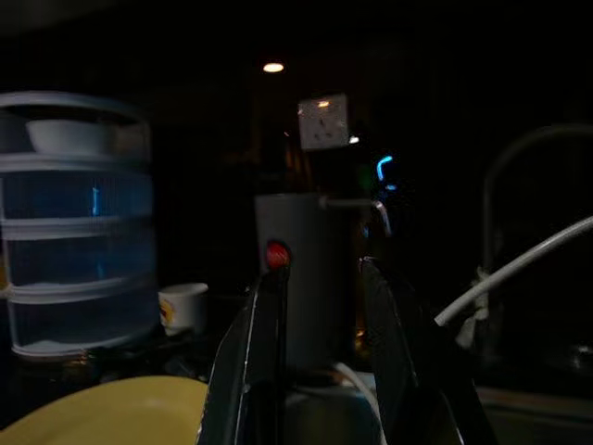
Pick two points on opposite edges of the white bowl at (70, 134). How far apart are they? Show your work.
True span ~ 5.5 cm
Opposite edges: (70, 120), (70, 154)
Span in pixels = 154 - 120 = 34 px
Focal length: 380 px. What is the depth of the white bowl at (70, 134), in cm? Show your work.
Distance from the camera = focal length * true span / span in pixels = 380 * 5.5 / 34 = 61.5 cm
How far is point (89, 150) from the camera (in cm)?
62.2
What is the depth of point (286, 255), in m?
0.503
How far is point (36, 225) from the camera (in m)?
0.583
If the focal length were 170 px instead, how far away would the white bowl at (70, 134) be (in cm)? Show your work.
Distance from the camera = focal length * true span / span in pixels = 170 * 5.5 / 34 = 27.5 cm
